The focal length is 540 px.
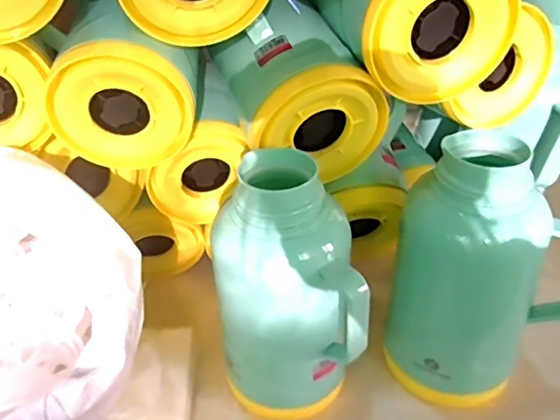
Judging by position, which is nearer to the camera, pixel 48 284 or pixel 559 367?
pixel 48 284

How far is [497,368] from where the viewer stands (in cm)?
54.9

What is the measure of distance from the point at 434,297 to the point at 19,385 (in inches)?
14.56

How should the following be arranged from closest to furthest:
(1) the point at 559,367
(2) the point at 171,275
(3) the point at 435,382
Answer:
(3) the point at 435,382
(1) the point at 559,367
(2) the point at 171,275

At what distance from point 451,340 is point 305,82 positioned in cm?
28.5

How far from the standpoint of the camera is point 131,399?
532 millimetres

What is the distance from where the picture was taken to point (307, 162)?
47.2 cm

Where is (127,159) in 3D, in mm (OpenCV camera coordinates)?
(-151, -50, 523)

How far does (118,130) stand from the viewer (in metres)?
0.499

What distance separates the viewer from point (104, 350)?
0.421 meters

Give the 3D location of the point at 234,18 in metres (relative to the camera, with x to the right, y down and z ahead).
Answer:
(-0.040, -0.168, 0.469)

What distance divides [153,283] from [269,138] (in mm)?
311

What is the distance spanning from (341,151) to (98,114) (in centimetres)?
23.8

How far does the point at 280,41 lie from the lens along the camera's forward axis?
0.507m

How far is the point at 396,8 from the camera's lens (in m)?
0.454

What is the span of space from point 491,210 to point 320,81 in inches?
7.02

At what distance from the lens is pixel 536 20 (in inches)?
23.05

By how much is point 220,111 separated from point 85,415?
340 millimetres

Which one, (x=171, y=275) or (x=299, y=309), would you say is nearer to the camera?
(x=299, y=309)

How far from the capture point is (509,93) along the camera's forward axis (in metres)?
0.605

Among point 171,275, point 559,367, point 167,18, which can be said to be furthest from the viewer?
point 171,275

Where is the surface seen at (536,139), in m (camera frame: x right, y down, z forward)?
(0.298, -0.083, 0.653)

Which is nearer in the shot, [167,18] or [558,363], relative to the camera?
[167,18]
